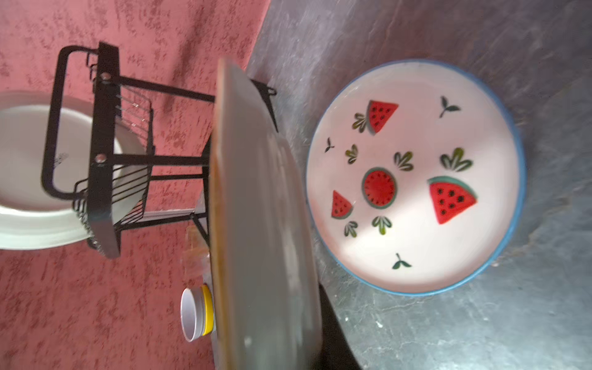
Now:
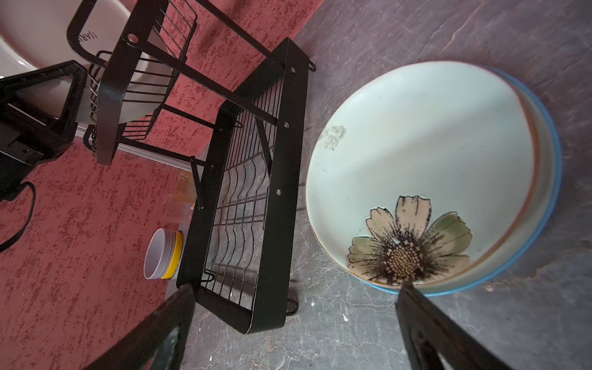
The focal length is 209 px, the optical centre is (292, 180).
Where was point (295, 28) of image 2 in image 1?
[245, 57]
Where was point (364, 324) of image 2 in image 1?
[398, 326]
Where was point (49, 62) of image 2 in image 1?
[35, 203]
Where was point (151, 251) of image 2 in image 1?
[185, 314]
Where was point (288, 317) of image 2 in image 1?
hidden
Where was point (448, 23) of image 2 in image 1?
[380, 20]
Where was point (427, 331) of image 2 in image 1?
on the gripper
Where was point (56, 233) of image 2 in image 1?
[92, 329]
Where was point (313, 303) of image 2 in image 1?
[346, 318]
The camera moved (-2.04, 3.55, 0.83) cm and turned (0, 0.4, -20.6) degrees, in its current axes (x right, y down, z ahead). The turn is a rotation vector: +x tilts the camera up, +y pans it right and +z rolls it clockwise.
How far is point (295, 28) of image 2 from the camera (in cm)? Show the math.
Match in image 1: (245, 57)
Lens distortion: small, but non-square pixels can throw off triangulation
Depth by eye ≈ 49.5 cm
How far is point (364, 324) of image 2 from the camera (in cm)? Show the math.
Match in image 1: (398, 326)
Lens distortion: small, but non-square pixels can throw off triangulation
Depth by eye ≈ 20.4 cm
